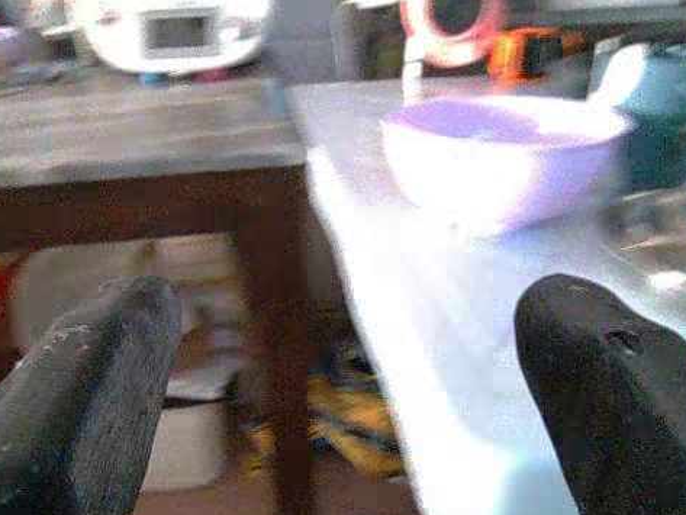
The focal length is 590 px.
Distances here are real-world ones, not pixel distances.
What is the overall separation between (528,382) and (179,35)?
873 mm

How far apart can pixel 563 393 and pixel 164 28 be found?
896 millimetres

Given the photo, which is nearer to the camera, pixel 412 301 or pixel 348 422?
pixel 412 301

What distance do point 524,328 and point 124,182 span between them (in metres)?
0.503

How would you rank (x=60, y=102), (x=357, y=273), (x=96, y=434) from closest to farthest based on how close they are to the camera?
1. (x=96, y=434)
2. (x=357, y=273)
3. (x=60, y=102)

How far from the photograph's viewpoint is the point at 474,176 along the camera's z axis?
32.3 cm

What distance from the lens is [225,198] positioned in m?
0.571

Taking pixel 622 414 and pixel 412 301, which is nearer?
pixel 622 414

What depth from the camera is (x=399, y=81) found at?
0.852 meters

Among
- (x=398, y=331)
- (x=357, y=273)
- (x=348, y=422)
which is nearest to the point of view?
(x=398, y=331)

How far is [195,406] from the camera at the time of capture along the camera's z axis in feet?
3.133

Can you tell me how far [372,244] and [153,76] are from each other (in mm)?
643

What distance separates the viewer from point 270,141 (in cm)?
57.4

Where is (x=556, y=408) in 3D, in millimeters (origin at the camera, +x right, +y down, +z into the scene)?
(32, 23, 89)

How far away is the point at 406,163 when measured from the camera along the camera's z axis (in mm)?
353

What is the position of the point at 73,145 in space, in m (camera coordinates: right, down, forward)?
(-0.268, -0.111, 0.569)

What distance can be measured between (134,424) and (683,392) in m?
0.068

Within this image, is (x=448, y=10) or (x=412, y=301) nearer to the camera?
(x=412, y=301)

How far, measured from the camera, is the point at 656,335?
0.253ft

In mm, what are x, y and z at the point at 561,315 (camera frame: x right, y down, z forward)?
(32, 9, 89)

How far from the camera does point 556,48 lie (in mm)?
802

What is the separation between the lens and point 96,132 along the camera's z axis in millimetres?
612
